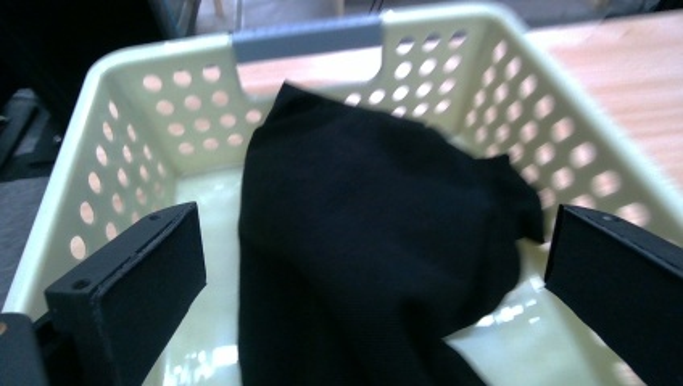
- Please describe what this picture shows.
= A piece of black fabric lies in a pale plastic basket with perforated sides, with two dark gripper fingers visible at the left and right.
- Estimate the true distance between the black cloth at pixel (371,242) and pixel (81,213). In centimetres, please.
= 10.9
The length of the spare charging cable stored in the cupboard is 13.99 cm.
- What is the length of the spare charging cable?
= 13.99 cm
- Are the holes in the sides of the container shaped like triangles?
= No, they are round.
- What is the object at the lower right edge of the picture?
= It is one of the gripper's black fingers.
